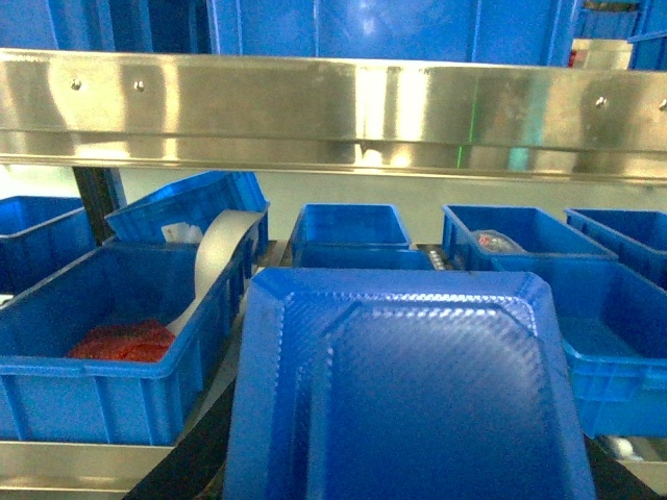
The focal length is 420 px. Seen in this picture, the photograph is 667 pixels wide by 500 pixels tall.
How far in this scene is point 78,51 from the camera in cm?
35.3

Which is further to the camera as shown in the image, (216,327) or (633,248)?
(633,248)

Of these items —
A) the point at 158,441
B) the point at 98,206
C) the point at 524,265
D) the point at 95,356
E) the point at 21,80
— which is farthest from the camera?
the point at 98,206

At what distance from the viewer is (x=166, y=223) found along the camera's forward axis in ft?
3.453

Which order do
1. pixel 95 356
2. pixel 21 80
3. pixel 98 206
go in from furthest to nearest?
1. pixel 98 206
2. pixel 95 356
3. pixel 21 80

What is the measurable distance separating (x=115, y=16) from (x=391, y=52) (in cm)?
27.2

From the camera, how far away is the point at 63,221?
1.163m

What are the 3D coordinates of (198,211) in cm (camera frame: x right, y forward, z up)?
(-35.7, 104.3, 12.1)

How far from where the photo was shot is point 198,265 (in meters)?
0.995

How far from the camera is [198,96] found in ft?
1.192

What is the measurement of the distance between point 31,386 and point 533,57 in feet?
2.437

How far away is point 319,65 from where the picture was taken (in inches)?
13.97

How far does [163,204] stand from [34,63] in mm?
702

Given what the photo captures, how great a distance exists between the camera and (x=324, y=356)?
69mm

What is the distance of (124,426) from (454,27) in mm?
673

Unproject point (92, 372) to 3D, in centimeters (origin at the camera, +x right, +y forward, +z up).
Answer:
(-34.4, 57.5, -15.4)

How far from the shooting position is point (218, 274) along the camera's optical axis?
976 millimetres

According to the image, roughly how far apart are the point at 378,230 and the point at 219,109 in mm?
1126

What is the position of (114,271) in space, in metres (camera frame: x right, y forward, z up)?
(-0.552, 1.013, -0.026)

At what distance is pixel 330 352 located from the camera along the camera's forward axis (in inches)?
2.72

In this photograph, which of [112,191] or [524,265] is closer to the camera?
[524,265]

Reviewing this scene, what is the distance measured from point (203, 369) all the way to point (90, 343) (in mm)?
295

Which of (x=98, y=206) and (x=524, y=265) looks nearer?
(x=524, y=265)
